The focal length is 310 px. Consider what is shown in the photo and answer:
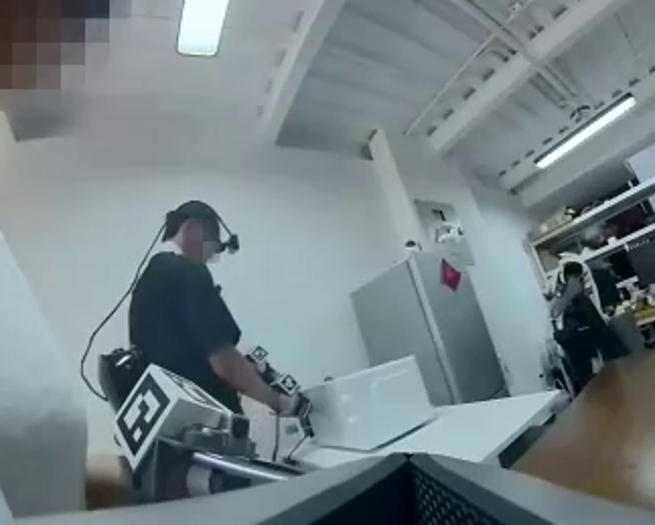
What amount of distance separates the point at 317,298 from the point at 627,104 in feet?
9.892

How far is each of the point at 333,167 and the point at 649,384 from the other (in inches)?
92.23

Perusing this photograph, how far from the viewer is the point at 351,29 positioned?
170.7cm

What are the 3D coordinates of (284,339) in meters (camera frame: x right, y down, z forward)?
(-0.239, 0.410, 1.662)

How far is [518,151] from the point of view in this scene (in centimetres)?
312.1

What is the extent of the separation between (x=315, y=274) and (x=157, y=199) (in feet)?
3.347

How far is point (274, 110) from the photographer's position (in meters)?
1.987

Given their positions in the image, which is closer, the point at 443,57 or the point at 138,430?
the point at 138,430

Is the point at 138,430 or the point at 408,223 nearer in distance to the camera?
the point at 138,430

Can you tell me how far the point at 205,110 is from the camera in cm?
206.8

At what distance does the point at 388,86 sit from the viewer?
216.7cm

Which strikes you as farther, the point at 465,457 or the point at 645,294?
the point at 645,294

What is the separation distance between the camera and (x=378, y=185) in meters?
2.536

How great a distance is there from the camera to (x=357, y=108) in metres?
2.349

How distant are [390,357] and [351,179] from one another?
1.469m

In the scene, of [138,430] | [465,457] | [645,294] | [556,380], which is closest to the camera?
[138,430]

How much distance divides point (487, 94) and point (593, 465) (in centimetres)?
265.1

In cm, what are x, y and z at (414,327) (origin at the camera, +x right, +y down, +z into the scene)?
(41.6, 31.3, 142.4)

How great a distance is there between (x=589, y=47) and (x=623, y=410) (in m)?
2.931

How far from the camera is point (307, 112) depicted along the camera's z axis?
2302 millimetres

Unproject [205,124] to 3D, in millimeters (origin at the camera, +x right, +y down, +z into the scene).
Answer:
(-871, -961, 2145)

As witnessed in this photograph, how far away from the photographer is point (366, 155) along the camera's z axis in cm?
272.6

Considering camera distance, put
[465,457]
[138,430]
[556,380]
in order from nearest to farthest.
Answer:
[138,430] < [465,457] < [556,380]
